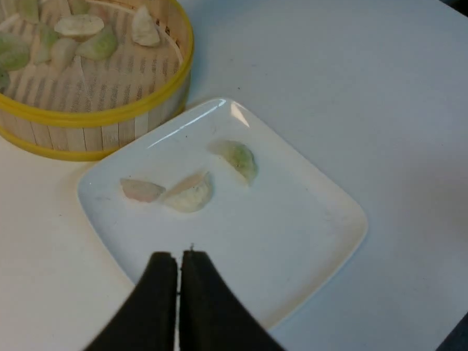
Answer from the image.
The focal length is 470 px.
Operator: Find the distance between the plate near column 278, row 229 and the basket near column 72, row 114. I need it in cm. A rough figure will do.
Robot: ~24 centimeters
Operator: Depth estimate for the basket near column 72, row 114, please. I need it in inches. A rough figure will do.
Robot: Its depth is about 19 inches.
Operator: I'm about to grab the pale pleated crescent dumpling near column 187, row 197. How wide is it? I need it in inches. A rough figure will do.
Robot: I'd say 2 inches.
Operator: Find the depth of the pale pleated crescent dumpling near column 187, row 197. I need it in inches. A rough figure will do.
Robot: I'd say 19 inches.
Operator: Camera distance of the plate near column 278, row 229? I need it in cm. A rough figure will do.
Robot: I'd say 49 centimeters.
